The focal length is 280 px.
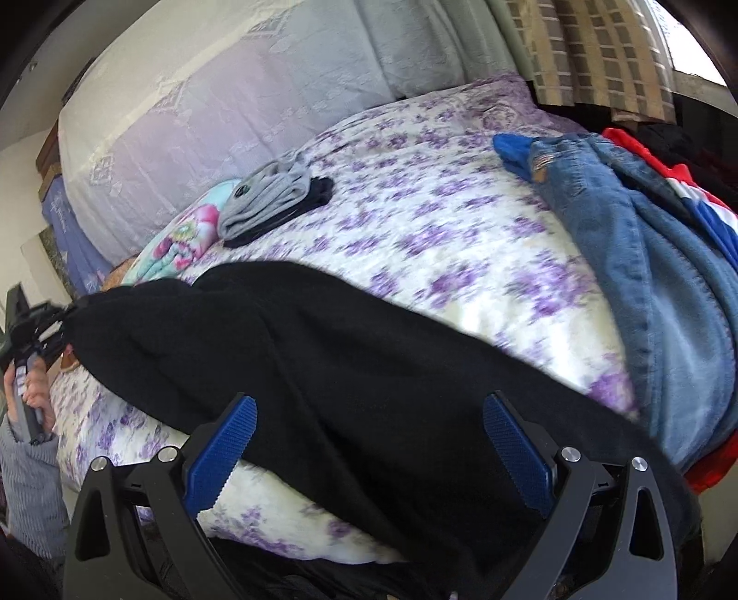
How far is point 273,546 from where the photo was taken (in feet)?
0.38

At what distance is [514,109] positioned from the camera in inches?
20.80

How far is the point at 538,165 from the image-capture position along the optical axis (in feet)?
0.90

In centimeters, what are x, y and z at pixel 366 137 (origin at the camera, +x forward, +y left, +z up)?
(69.6, 1.2, 50.4)

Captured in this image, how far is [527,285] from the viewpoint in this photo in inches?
7.54

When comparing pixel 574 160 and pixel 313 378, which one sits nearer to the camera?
pixel 313 378

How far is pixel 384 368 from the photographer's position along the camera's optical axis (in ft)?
0.56

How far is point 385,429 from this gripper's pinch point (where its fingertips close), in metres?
0.03

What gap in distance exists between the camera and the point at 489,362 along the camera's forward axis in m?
0.16

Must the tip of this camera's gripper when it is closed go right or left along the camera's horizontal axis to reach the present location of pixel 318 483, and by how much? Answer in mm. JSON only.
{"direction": "left", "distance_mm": 30}

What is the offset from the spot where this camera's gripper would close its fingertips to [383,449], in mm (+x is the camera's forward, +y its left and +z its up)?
(4, -5, -32)

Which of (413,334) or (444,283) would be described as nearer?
(413,334)

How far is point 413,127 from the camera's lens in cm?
64.4

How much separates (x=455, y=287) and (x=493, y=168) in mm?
342

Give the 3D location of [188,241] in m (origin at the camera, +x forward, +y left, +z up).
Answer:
(0.595, 0.461, 0.185)

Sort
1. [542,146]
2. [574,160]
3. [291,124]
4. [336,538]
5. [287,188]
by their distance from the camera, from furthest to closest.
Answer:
[291,124] → [287,188] → [542,146] → [574,160] → [336,538]

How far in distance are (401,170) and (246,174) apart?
0.61 metres

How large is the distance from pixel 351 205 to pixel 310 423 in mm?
438

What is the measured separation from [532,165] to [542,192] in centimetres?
6.5

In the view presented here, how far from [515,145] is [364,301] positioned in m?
0.41

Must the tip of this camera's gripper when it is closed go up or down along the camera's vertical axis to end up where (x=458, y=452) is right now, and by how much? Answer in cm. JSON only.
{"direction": "down", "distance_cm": 2.9}

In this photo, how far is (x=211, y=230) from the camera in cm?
66.8

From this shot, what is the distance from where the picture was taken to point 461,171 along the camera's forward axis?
458mm

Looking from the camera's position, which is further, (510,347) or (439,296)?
(439,296)

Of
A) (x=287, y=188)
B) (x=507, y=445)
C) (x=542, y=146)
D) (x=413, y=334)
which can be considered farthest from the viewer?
(x=287, y=188)

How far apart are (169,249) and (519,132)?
947 millimetres

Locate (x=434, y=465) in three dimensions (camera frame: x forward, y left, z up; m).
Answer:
(0.120, -0.030, -0.071)
